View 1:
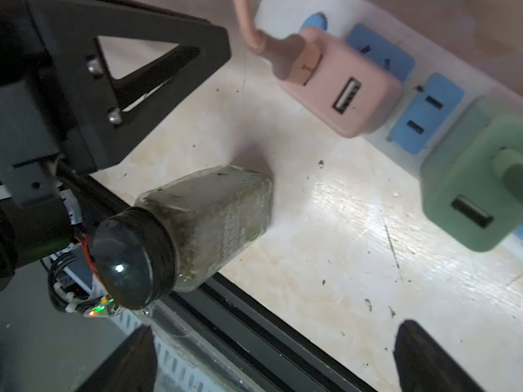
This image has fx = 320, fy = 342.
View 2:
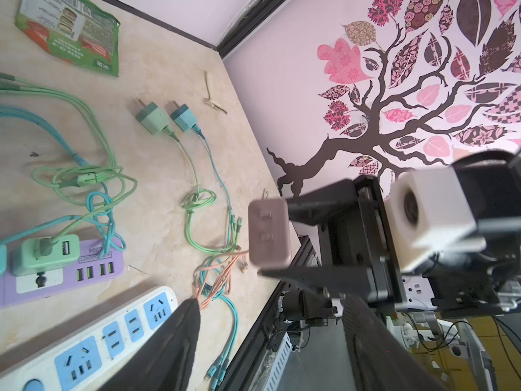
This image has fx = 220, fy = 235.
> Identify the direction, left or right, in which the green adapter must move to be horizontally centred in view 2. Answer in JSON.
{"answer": "right"}
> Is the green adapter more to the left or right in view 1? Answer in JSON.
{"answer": "right"}
